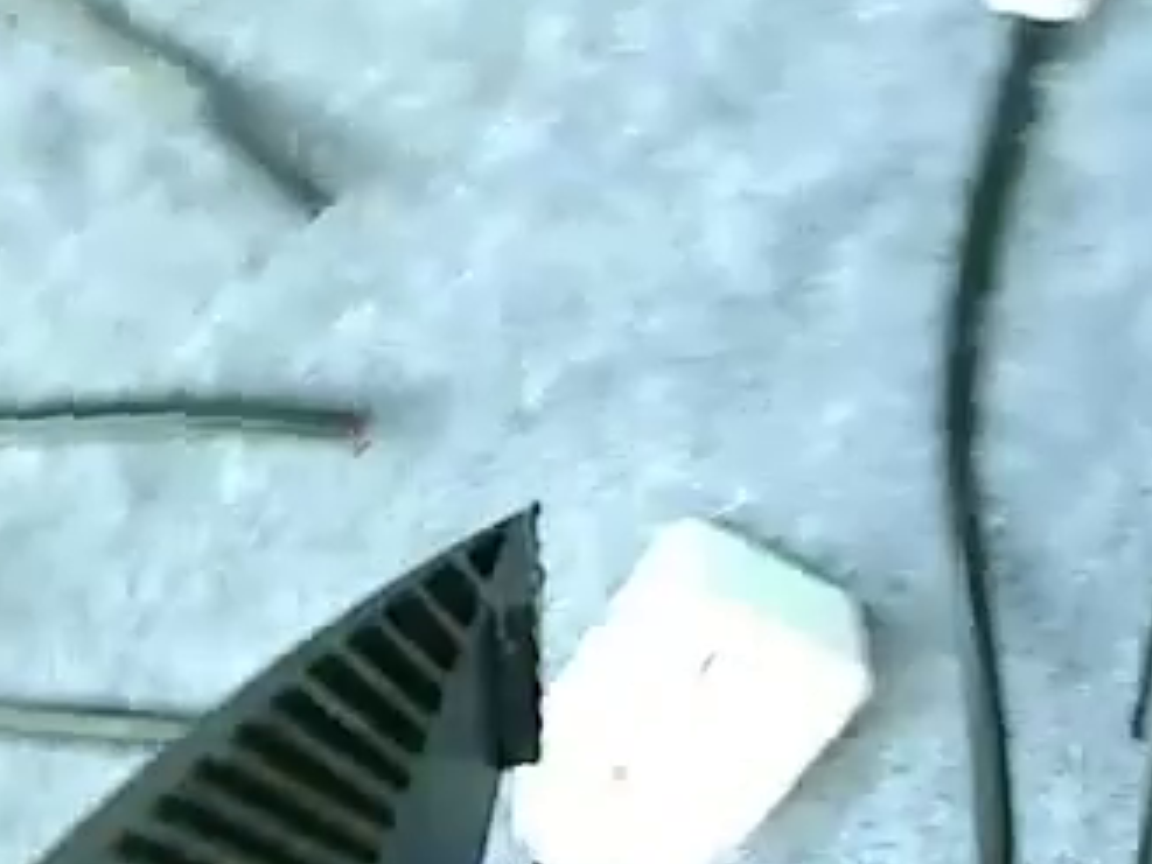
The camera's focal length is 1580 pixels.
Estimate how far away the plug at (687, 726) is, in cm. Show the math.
Actual size ≈ 3.3 cm
Edges: (579, 648), (787, 797)
Size in pixels = √((787 − 579)² + (797 − 648)²) = 256 px
Depth = focal length × actual size / size in pixels = 1580 × 3.3 / 256 = 20.4 cm
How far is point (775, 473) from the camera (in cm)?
20.6
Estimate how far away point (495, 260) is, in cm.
19.3
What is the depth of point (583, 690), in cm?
20.7
